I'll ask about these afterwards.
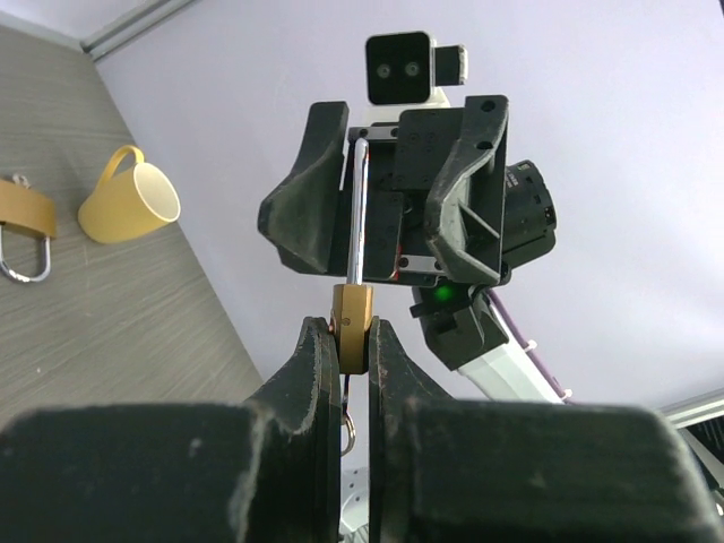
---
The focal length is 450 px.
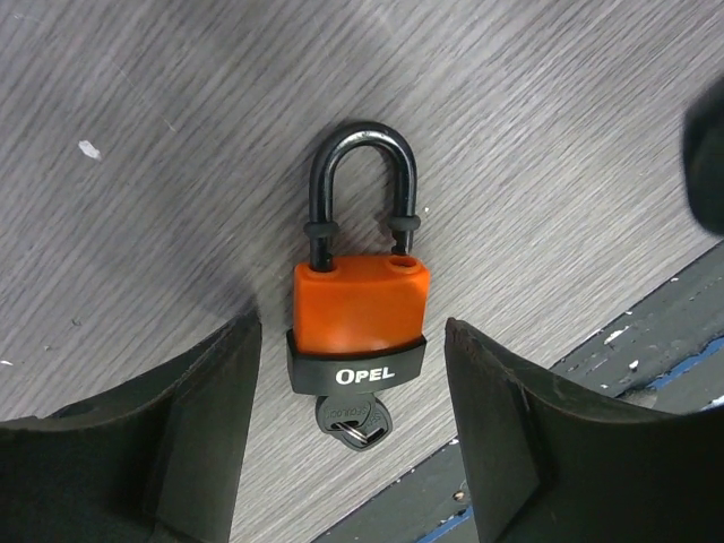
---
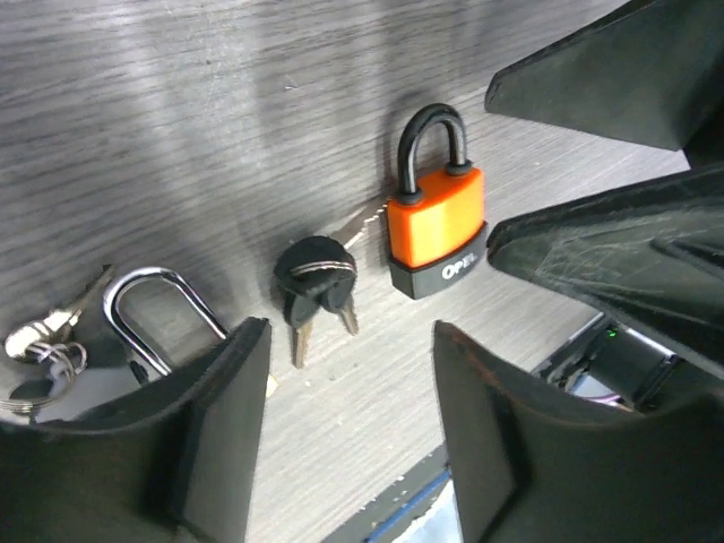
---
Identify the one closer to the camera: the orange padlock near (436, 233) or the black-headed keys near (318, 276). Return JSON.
{"estimate": "black-headed keys"}

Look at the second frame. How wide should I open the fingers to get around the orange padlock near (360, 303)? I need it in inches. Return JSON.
{"estimate_in": 1.7}

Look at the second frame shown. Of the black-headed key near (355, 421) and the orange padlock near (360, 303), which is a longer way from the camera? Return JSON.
{"estimate": "black-headed key"}

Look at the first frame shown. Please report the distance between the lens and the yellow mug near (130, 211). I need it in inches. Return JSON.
{"estimate_in": 21.1}

